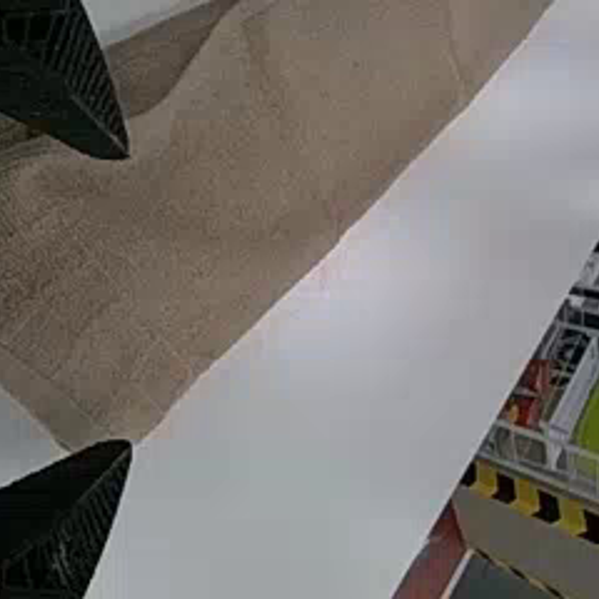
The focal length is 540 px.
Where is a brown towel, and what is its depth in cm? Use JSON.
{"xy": [91, 268], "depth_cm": 24.6}
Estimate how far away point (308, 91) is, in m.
0.335
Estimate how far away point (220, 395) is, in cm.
33.8
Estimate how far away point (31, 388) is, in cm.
23.1
